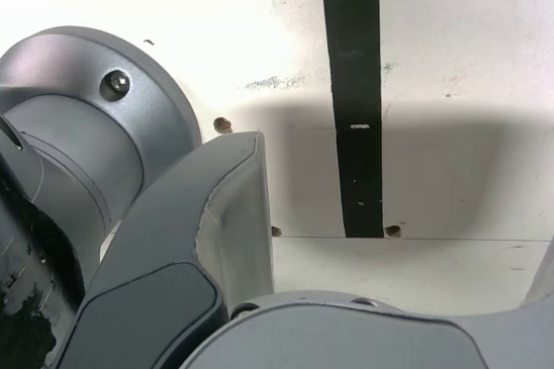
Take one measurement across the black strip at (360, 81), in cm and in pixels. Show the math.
Real size ~ 1.9 cm
Opposite edges: (332, 84), (380, 80)
Apparent size = sqrt((380 - 332)**2 + (84 - 80)**2) = 48 px
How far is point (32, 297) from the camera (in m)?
0.125
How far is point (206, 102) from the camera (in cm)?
18.0
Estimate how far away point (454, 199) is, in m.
0.186
